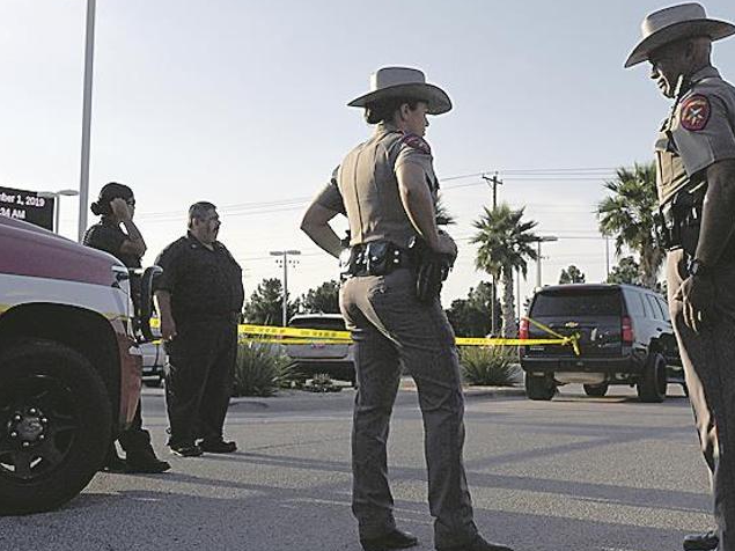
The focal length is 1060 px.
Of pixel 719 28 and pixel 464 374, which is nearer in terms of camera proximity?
pixel 719 28

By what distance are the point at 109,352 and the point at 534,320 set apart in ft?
34.2

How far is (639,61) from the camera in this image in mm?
4248

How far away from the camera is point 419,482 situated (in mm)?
6576

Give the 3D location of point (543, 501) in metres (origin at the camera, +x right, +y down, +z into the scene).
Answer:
(0.97, 1.25, 5.85)

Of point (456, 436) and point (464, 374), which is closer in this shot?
point (456, 436)

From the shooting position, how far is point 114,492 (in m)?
6.11

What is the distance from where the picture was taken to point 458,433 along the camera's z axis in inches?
171

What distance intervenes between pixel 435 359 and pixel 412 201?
0.66 m

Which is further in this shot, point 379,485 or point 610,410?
point 610,410

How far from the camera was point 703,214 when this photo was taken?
3.85m

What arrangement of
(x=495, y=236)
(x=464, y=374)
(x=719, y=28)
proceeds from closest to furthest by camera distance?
(x=719, y=28)
(x=464, y=374)
(x=495, y=236)

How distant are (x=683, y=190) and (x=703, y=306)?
466 millimetres

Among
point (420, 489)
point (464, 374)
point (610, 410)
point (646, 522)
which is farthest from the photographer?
point (464, 374)

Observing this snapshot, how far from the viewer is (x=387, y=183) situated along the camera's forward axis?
14.8 ft

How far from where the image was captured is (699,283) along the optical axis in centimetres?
386

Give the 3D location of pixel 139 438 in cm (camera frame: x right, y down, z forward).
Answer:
(-149, 107, 694)

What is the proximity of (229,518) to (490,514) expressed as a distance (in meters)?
1.33

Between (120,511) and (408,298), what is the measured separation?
211cm

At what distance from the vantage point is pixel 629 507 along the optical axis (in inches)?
223

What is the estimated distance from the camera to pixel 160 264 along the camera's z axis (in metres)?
8.11

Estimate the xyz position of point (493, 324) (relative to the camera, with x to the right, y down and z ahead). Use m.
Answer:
(6.57, 2.56, 55.04)

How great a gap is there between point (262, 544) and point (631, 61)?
2577 mm
